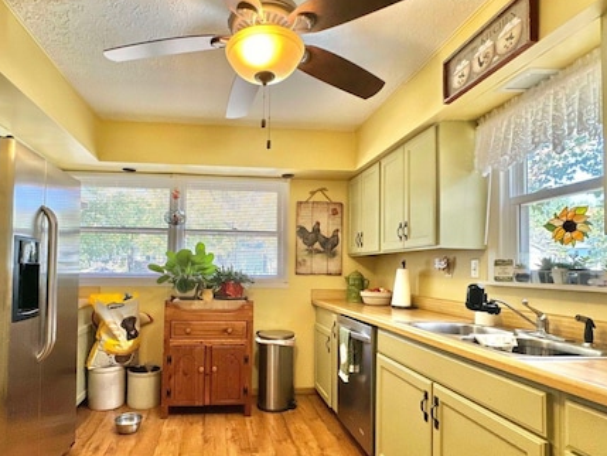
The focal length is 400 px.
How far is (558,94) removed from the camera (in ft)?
6.46

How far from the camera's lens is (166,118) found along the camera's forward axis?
3237mm

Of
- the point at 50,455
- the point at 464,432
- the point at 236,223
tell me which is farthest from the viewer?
the point at 236,223

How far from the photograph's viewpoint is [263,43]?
1518 millimetres

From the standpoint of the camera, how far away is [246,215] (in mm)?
3826

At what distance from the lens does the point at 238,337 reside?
314cm

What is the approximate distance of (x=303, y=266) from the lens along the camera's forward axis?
3.90m

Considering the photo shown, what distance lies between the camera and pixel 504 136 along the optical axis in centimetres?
228

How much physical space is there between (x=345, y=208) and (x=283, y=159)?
0.88 metres

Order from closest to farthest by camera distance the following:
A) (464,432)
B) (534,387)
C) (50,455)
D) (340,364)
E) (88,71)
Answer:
(534,387), (464,432), (50,455), (88,71), (340,364)

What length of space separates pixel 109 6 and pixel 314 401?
326 centimetres

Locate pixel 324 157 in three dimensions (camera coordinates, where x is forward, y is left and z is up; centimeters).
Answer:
(365, -16, 61)

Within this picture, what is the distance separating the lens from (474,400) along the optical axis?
155 centimetres

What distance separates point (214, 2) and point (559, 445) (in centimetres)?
208

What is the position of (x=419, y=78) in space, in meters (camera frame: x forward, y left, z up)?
(2.64, -0.68, 0.90)

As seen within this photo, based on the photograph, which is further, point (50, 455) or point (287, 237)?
point (287, 237)

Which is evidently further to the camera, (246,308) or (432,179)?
(246,308)

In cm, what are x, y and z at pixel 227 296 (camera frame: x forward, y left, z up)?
(334, 67, -59)

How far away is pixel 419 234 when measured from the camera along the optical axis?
2701 millimetres

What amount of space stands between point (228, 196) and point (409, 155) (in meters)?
1.72

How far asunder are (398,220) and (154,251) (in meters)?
2.16

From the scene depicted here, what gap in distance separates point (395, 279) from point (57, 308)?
242 cm

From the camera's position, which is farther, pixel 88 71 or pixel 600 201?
pixel 88 71
